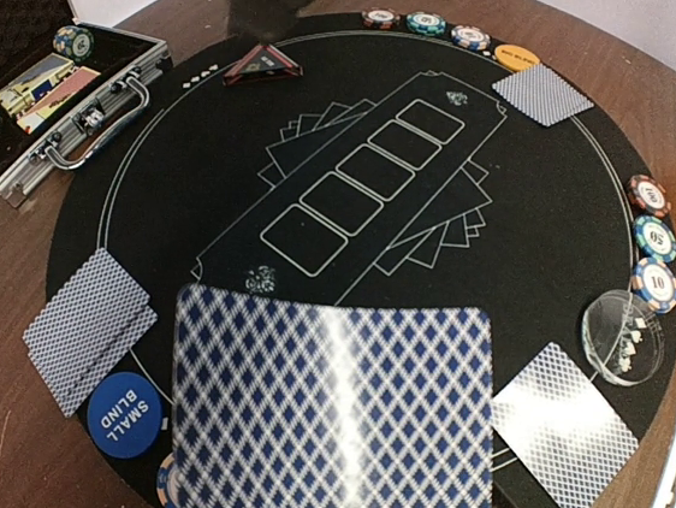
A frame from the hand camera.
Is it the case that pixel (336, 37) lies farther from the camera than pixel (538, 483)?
yes

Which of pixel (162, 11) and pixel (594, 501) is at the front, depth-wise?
pixel (594, 501)

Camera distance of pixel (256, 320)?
6.3 centimeters

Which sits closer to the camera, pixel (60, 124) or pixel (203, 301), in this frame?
pixel (203, 301)

